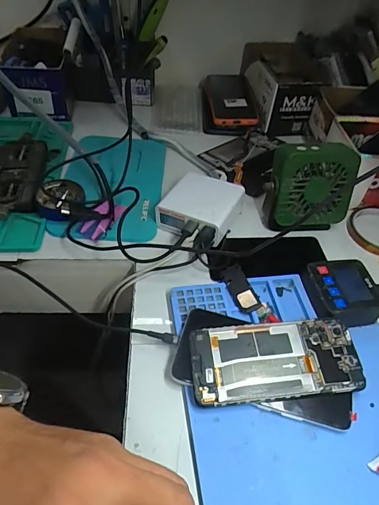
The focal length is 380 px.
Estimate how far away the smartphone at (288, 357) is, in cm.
35.4
